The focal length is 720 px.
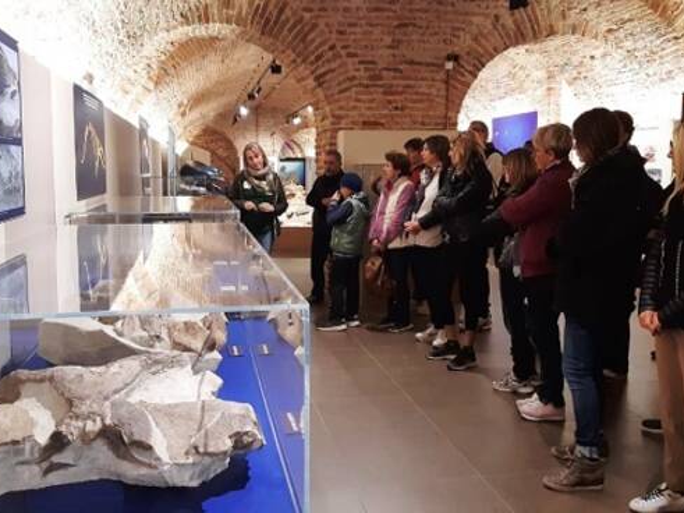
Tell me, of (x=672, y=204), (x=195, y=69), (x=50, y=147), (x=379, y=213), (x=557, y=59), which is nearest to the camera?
(x=672, y=204)

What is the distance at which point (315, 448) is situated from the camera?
143 inches

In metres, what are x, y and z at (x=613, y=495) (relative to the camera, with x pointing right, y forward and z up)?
(1.17, 3.13, -1.03)

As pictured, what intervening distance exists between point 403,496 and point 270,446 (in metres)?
1.55

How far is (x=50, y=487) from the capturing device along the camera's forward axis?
1.57m

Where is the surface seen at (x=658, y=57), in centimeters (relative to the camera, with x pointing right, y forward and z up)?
(395, 907, 248)

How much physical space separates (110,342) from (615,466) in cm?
259

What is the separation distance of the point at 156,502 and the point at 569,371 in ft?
7.15

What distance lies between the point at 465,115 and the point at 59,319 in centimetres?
1322

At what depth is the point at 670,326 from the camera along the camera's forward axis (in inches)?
110

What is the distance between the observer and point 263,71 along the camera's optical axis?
720 inches

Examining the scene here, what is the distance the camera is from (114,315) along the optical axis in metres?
1.31

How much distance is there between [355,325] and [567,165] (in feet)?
10.8

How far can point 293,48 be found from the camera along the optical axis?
30.6 ft

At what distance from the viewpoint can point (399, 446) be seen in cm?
367

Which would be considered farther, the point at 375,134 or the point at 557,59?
the point at 557,59

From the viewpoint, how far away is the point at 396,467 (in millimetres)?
3410

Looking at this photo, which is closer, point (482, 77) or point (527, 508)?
point (527, 508)

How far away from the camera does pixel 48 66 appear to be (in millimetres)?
3530

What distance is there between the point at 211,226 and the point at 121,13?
5080 millimetres

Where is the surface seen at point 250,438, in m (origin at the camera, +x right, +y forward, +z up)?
(-0.22, 1.70, -0.43)

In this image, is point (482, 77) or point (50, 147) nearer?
point (50, 147)

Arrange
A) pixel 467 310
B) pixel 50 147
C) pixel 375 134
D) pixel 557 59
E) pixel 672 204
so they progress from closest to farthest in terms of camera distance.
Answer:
pixel 672 204
pixel 50 147
pixel 467 310
pixel 375 134
pixel 557 59
